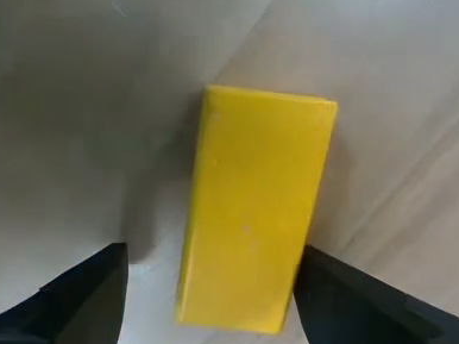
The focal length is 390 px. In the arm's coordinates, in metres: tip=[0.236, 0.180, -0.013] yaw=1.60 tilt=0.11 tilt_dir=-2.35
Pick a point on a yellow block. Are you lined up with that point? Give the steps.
Yellow block: pixel (256, 208)
Spot straight below the gripper: (216, 263)
Error right in the image: about 0.009 m
Error up in the image: about 0.020 m
Image right, in the arm's axes = (cos(yaw), sin(yaw)) = (cos(1.60), sin(1.60)) = (-0.029, 1.000)
Image up, in the arm's axes = (-sin(yaw), cos(yaw)) = (-1.000, -0.029)
Move = error right * image right + error up * image up = 0.009 * (-0.029, 1.000) + 0.020 * (-1.000, -0.029) = (-0.020, 0.008) m
Target = tip + move = (0.236, 0.180) + (-0.020, 0.008) = (0.216, 0.188) m
Distance to move = sqrt((-0.020)^2 + 0.008^2) = 0.022 m
Lined up (within 0.02 m)? 0.022 >= 0.02, so no
